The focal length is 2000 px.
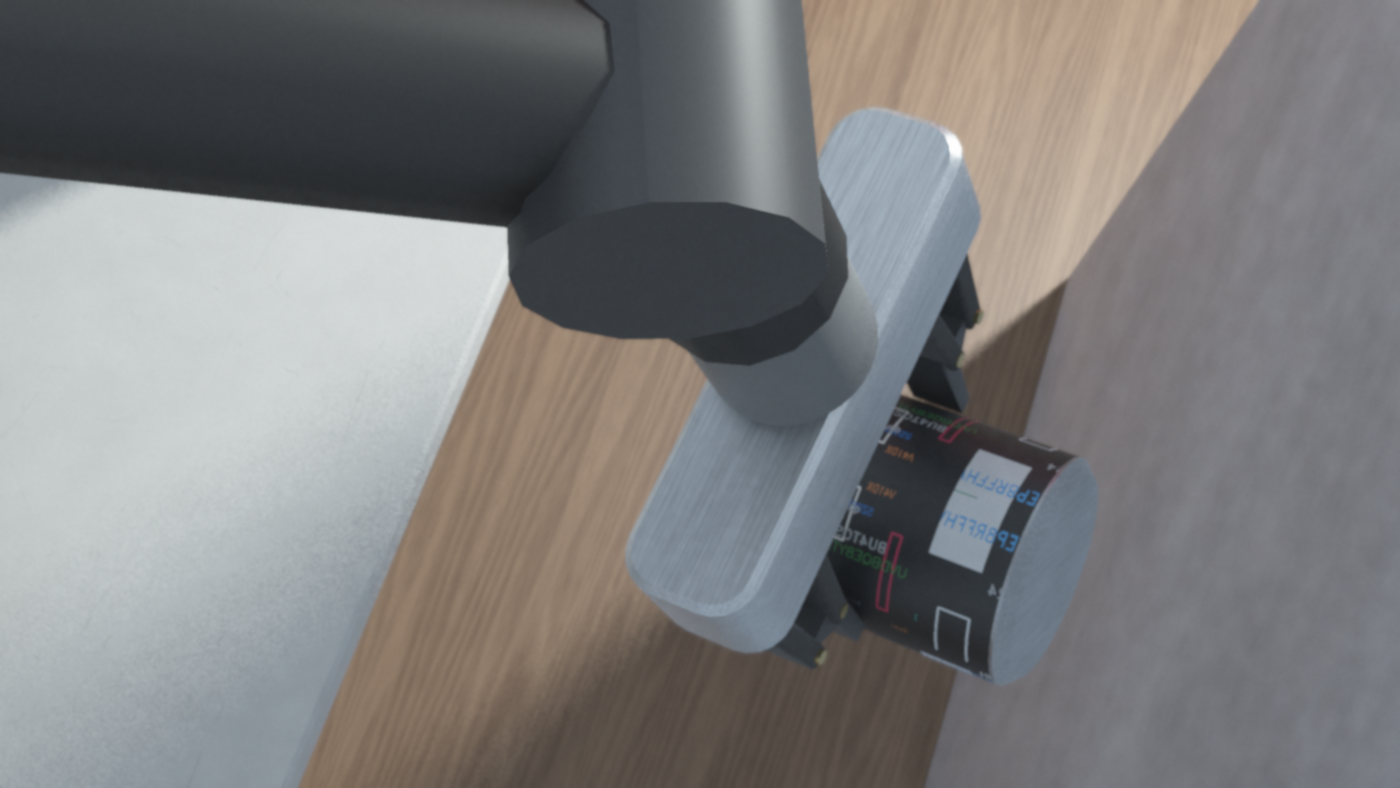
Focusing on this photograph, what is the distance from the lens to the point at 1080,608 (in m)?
1.11

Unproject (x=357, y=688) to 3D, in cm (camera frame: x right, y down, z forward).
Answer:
(-23.5, 20.2, 137.7)

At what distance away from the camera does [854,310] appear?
1.587 ft

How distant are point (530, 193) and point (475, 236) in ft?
1.33

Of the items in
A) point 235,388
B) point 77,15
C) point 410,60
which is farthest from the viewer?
point 235,388

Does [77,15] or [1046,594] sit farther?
[1046,594]

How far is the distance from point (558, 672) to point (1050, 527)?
85.2cm

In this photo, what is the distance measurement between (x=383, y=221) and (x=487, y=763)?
0.67 m

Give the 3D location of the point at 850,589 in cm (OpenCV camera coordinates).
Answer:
(4.6, 5.9, 60.7)

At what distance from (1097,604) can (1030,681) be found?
11.7 cm

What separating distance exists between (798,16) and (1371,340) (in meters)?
0.43

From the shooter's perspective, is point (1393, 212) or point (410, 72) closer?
point (410, 72)

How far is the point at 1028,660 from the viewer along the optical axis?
616 mm

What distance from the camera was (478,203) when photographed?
15.26 inches

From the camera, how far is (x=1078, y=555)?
630 mm

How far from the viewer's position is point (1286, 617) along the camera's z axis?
0.75m

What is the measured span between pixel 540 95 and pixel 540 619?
105.9 cm

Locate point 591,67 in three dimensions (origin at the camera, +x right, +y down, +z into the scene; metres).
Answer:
(-0.021, -0.062, 0.383)

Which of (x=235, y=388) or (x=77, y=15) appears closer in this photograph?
(x=77, y=15)

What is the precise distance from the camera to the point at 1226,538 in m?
0.87

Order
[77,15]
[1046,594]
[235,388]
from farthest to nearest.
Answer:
[235,388] → [1046,594] → [77,15]

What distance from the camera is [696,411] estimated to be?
1.699 feet

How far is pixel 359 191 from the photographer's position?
37.8 centimetres
